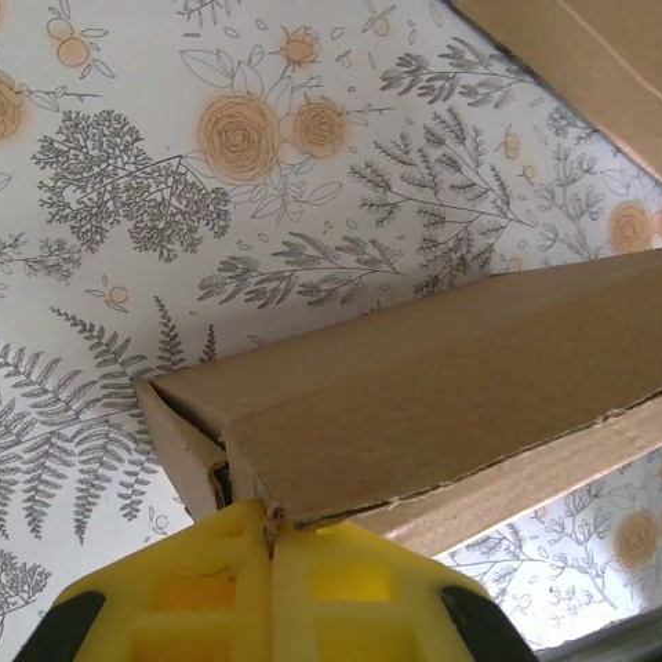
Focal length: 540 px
Aiming the end effector at the box at (621, 58) requires, in the camera image, a move up.
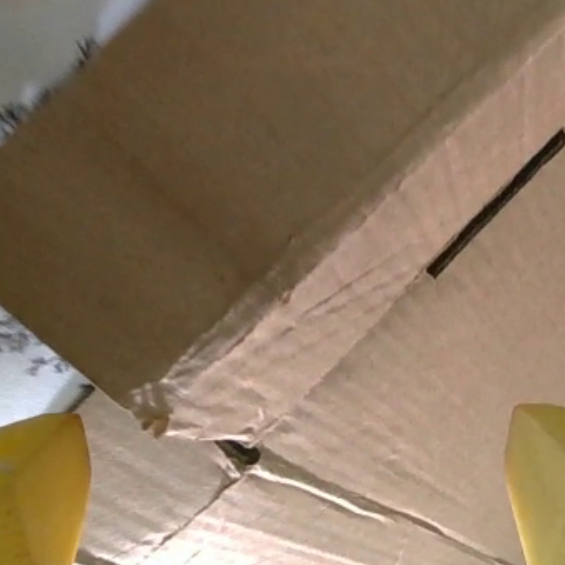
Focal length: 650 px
Aiming the end effector at the box at (424, 162) requires, in the camera image, a move up.
